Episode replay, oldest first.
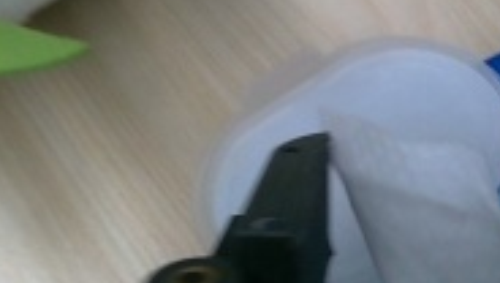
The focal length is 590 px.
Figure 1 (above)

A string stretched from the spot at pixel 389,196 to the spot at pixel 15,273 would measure 12.2 centimeters.
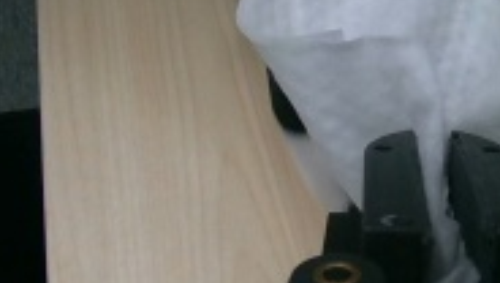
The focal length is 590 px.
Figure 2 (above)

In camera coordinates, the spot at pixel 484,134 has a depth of 12.2 centimeters.
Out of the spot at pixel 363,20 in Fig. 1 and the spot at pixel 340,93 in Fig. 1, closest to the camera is the spot at pixel 340,93 in Fig. 1.
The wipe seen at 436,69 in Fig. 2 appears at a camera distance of 12.5 centimeters.
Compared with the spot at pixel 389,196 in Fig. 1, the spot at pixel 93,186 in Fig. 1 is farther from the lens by 9.2 centimeters.
